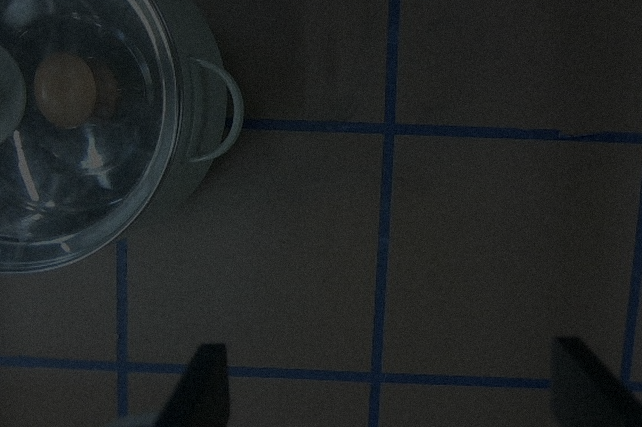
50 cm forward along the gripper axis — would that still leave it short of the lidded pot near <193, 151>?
no

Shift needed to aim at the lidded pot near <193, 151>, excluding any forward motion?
Move the gripper 11.8 cm to the left and 4.3 cm up.

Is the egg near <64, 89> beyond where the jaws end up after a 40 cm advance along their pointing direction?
no

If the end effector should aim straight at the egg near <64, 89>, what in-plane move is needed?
About 22.3 cm to the left and 8.6 cm up.

